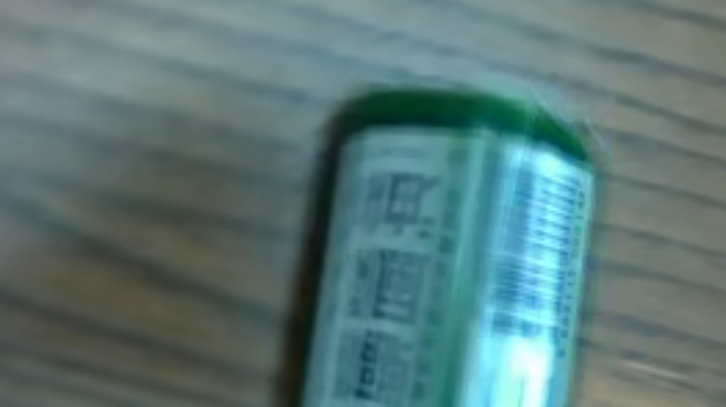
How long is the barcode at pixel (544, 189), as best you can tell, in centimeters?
Around 2.4 cm long.
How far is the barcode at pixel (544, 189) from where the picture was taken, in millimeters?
Its depth is about 123 mm.
